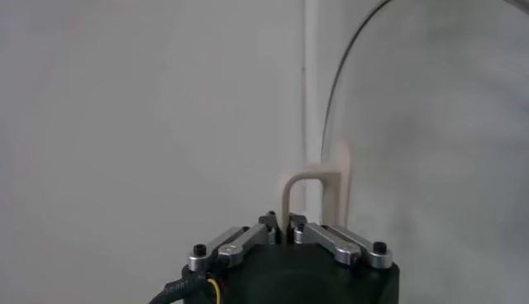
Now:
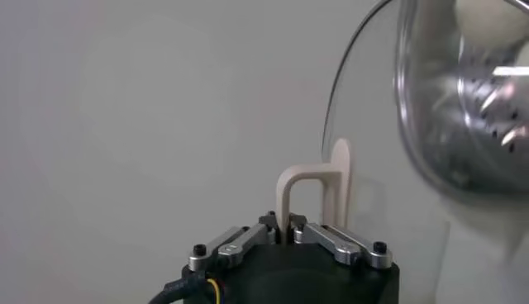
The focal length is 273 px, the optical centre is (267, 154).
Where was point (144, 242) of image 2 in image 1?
out of view
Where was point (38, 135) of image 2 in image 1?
out of view
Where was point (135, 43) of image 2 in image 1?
out of view
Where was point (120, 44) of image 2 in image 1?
out of view
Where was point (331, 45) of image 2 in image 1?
out of view
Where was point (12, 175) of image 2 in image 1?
out of view
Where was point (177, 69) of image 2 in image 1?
out of view
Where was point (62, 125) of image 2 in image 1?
out of view
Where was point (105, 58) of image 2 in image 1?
out of view
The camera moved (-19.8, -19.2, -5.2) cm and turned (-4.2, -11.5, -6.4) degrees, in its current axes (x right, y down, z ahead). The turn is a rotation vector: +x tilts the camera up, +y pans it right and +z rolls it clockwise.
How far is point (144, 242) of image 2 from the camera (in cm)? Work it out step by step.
Same point in image 1: out of view, so can't triangulate
Estimated depth ≈ 62.6 cm
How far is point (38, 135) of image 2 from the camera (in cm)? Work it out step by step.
Same point in image 1: out of view, so can't triangulate
Estimated depth ≈ 58.1 cm
